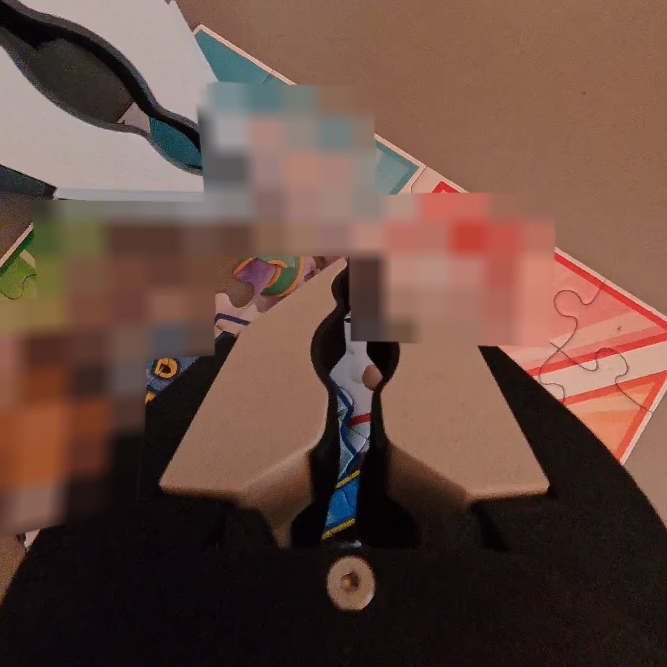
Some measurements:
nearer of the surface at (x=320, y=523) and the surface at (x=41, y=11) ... surface at (x=41, y=11)
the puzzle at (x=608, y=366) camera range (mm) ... 146
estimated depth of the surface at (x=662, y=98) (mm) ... 151
